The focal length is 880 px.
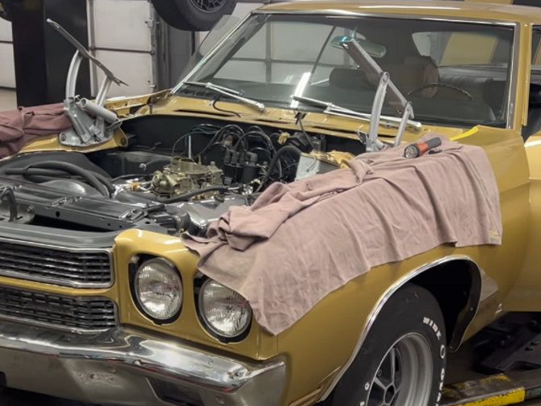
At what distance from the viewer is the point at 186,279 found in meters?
2.29

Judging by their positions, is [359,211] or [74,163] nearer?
[359,211]

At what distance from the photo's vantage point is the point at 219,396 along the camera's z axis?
2.20 meters

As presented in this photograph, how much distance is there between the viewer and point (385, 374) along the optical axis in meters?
2.89

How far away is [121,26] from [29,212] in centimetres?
949

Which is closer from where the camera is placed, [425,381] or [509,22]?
[425,381]

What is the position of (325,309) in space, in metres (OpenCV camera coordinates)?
(0.14, 0.28, 2.31)

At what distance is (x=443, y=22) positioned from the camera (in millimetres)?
3717

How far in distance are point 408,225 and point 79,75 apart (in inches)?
180

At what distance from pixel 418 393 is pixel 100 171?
1536 mm

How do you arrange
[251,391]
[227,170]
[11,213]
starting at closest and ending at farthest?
[251,391] → [11,213] → [227,170]

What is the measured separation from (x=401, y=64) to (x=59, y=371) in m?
2.00

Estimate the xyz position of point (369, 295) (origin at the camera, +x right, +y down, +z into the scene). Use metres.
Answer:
(0.27, 0.26, 2.47)

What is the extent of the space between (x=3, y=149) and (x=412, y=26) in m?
1.78

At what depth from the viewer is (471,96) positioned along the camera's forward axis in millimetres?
3548

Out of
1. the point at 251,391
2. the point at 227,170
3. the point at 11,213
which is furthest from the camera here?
the point at 227,170

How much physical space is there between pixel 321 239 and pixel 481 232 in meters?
0.80

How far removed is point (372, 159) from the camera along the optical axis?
113 inches

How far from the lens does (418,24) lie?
147 inches

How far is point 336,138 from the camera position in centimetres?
342

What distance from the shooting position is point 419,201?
2699mm

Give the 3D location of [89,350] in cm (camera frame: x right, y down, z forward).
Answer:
(-48, 40, 233)
